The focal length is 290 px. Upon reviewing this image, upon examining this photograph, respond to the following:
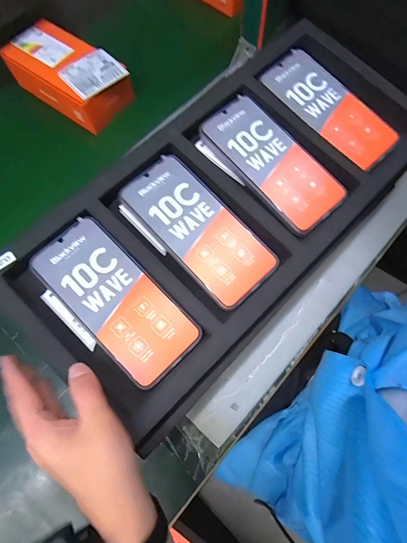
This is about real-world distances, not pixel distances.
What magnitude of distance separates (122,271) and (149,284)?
30 millimetres

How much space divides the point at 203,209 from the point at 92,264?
0.420 ft

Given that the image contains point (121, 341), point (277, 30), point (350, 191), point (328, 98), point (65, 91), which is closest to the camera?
point (121, 341)

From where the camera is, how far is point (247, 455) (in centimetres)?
45.2

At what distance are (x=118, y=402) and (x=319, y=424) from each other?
8.22 inches

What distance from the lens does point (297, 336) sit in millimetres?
396

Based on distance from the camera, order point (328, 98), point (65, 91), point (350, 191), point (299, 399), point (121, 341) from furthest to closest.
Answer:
point (65, 91) > point (299, 399) > point (328, 98) > point (350, 191) > point (121, 341)

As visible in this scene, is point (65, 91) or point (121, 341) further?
point (65, 91)

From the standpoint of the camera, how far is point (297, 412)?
40.6 cm

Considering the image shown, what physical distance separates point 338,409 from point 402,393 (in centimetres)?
6.1

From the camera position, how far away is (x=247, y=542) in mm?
871

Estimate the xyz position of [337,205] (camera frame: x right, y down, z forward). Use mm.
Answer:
(149, -73, 327)

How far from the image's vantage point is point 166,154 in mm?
337

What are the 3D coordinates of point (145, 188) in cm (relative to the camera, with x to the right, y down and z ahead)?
(-6.3, -8.9, 32.4)

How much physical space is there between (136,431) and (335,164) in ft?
1.130

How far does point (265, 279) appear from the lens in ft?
0.986

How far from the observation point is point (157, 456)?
0.346m

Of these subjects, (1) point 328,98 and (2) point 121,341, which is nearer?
(2) point 121,341

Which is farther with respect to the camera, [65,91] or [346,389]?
[65,91]

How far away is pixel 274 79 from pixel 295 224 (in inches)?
7.63

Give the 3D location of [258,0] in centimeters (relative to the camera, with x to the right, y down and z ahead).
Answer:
(8.3, -40.8, 46.9)

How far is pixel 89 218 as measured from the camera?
1.019 feet

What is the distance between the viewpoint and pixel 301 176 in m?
0.335
